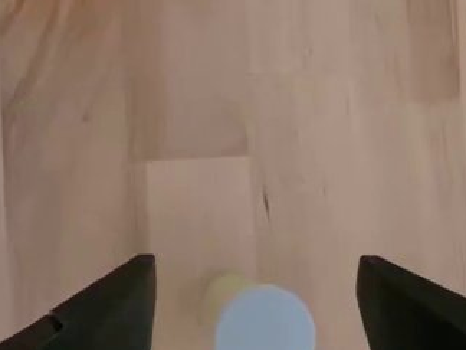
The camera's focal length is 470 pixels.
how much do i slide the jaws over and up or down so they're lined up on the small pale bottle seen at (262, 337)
0.0 in to the left, 0.7 in down
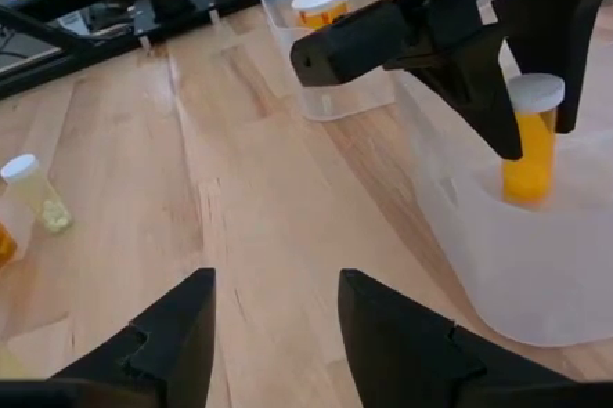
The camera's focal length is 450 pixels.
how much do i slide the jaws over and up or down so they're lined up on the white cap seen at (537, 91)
4.9 in to the right, 1.4 in up
